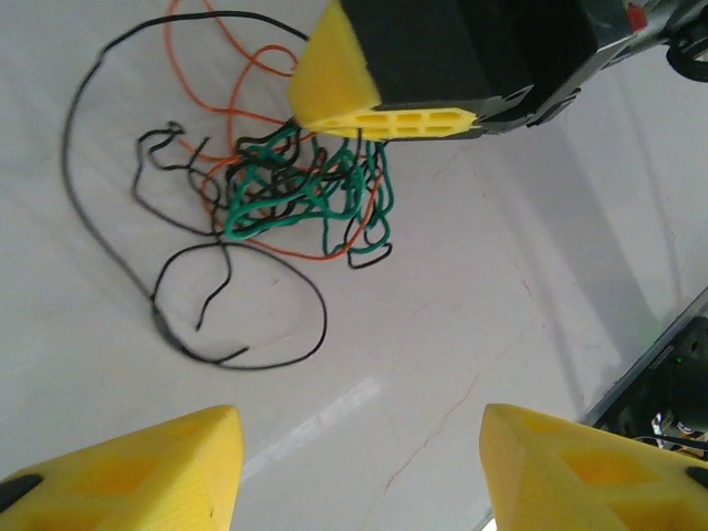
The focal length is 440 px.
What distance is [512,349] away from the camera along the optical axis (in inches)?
12.00

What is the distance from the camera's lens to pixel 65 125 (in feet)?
0.588

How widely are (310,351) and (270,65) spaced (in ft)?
0.498

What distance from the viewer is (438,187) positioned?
28.2cm

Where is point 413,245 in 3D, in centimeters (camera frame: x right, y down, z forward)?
(3.6, -1.2, 26.7)

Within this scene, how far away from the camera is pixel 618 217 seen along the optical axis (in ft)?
1.287

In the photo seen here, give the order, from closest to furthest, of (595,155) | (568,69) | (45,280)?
(568,69) → (45,280) → (595,155)

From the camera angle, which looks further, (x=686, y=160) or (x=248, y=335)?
(x=686, y=160)

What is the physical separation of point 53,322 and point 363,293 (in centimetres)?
14.5

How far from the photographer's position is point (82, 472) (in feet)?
0.217

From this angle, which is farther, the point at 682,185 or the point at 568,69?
the point at 682,185

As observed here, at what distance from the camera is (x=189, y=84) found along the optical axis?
20.7 cm

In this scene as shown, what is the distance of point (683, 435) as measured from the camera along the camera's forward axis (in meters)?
0.386

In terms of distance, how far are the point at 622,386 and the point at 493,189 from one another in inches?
8.45

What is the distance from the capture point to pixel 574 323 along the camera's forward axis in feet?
1.129

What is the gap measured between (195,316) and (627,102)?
44.3cm

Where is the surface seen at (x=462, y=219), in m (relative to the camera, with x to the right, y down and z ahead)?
(0.072, -0.030, 0.291)

